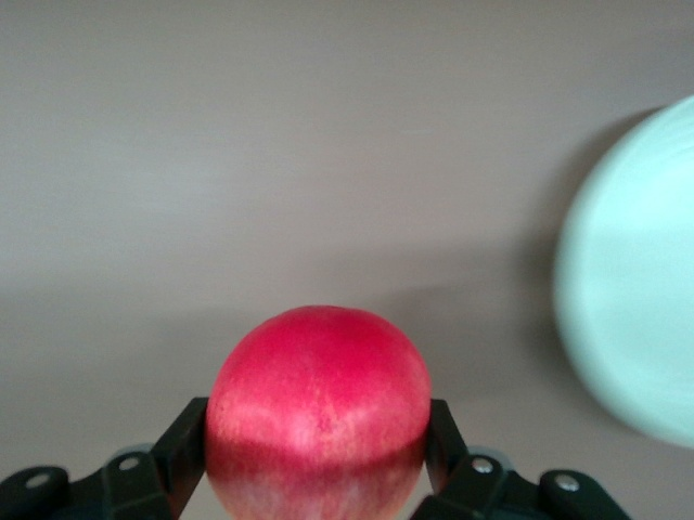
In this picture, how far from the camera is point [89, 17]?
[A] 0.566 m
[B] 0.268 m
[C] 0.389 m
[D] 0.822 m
[B]
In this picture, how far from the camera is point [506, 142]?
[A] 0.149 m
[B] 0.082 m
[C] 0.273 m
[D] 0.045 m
[C]
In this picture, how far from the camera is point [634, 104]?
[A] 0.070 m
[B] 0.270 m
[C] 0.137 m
[B]
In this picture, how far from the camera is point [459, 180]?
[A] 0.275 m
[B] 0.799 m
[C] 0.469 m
[A]
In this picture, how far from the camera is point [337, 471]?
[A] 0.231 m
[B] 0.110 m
[B]
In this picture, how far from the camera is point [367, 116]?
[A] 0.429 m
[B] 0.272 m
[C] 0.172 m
[B]
